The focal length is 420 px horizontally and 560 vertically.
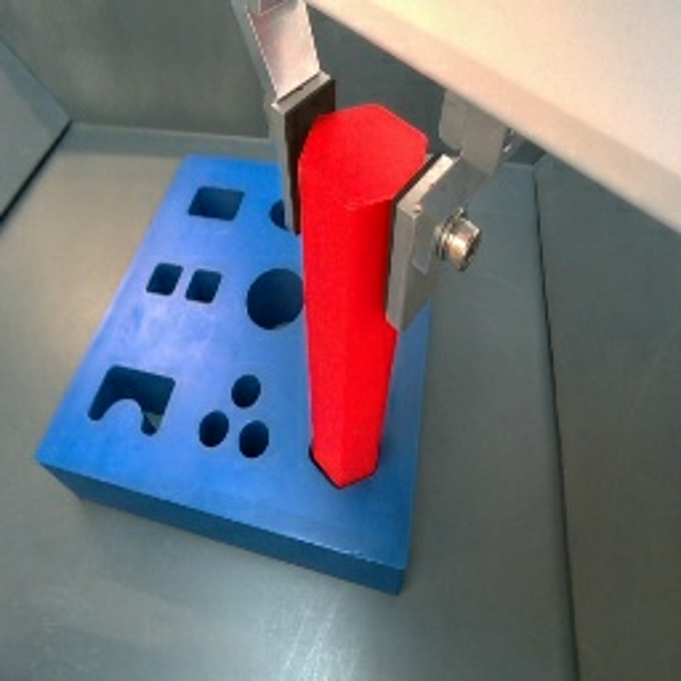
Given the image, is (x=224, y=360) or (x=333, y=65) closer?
(x=224, y=360)

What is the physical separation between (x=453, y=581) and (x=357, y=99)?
1.127 feet

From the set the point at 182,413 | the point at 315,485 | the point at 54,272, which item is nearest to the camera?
the point at 315,485

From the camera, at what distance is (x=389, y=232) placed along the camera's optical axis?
0.120 metres

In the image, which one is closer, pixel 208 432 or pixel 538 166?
pixel 208 432

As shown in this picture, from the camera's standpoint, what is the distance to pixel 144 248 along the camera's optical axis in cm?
32.8

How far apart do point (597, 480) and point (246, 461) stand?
0.214 metres

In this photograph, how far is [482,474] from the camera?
0.284 metres

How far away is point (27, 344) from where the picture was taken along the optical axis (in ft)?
1.177

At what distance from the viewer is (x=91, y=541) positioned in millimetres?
280

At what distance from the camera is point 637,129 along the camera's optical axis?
0.197 feet

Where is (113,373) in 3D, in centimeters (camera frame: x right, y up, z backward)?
(-15.1, -1.7, -28.3)

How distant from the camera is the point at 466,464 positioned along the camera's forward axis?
288 mm

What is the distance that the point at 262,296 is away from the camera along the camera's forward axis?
32.1 centimetres

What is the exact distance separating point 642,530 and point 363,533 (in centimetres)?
15.2

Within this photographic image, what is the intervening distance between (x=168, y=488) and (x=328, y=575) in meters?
0.105

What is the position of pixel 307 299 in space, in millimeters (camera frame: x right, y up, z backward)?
(-9, 11, -151)

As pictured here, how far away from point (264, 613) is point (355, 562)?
0.230 ft

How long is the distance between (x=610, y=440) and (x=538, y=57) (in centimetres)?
24.7

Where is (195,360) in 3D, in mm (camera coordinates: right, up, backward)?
(-92, -10, -278)

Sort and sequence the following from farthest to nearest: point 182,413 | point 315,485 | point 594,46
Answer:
point 182,413, point 315,485, point 594,46

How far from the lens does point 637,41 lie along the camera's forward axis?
59mm
